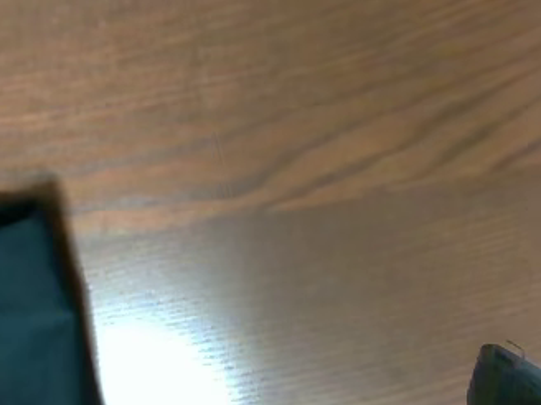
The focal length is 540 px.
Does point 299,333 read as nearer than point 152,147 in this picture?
No

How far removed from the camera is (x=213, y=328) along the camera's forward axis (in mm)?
349

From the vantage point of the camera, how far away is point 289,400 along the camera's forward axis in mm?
360

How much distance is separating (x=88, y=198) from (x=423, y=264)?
218 mm

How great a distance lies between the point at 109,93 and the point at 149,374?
7.27 inches

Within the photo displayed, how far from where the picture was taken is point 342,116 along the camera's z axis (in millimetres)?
341

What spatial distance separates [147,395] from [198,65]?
218mm

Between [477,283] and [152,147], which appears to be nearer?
[152,147]

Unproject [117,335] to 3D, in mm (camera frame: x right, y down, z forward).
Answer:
(-100, 87, 343)

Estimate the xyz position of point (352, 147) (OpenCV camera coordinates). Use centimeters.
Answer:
(5.0, -3.5, 34.4)

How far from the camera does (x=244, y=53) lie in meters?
0.330

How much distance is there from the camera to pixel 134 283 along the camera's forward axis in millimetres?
340

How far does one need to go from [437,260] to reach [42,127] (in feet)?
0.873

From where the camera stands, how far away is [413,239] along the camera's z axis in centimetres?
35.5

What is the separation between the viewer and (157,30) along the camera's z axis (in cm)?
32.3

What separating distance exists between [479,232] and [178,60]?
8.64 inches

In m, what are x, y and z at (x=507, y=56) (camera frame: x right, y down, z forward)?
(0.145, -0.091, 0.347)

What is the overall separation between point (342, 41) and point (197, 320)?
7.83 inches

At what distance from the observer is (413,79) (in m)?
0.343

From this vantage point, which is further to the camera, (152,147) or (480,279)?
(480,279)

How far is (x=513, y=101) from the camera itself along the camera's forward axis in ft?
1.150
